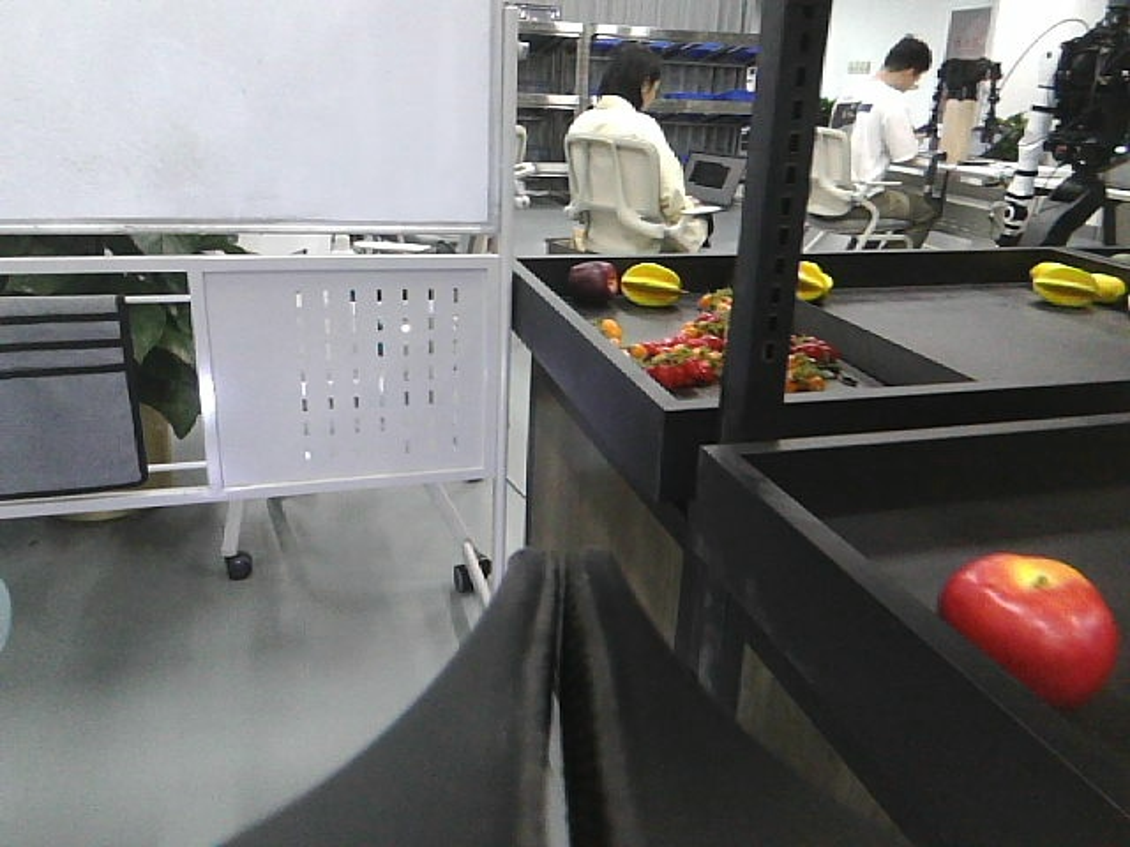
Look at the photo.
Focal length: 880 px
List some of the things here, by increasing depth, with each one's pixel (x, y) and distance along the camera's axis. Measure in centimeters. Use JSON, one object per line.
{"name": "red apple", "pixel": [1040, 618], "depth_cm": 55.7}
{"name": "red chili pepper bunch", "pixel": [680, 360], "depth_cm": 120.2}
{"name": "white pegboard rack", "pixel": [325, 373], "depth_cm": 143.0}
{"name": "red apple", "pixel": [592, 283], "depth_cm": 155.2}

